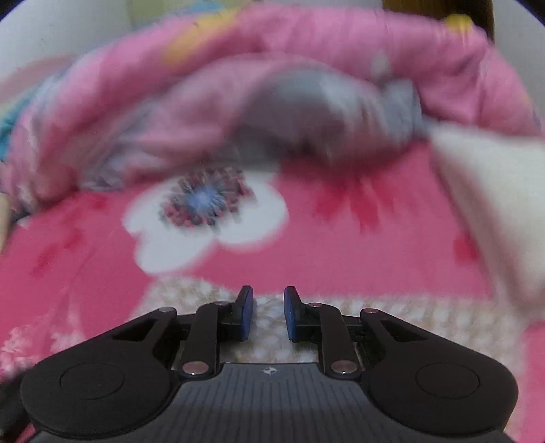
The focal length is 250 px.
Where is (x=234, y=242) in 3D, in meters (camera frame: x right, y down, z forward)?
(-0.035, 0.010, 0.262)

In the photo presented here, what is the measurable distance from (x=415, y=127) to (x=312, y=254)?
12.10 inches

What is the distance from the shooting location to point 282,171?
344mm

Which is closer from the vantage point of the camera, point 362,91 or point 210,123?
point 362,91

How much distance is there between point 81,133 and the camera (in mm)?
343

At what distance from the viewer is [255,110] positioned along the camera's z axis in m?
0.290

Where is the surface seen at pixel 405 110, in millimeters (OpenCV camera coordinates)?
(216, -193, 326)

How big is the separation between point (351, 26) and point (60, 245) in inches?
23.28

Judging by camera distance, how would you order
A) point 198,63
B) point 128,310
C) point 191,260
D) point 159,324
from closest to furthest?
point 159,324 → point 128,310 → point 191,260 → point 198,63

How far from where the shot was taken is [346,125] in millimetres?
252

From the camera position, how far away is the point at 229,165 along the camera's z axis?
0.376m

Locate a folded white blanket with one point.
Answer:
(494, 191)

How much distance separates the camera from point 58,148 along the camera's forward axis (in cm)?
34.2

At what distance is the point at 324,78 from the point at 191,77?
19.9 cm

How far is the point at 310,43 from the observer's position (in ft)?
0.994

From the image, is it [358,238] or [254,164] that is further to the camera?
[254,164]

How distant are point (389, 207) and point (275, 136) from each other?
0.599 ft

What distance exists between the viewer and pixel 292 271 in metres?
0.226
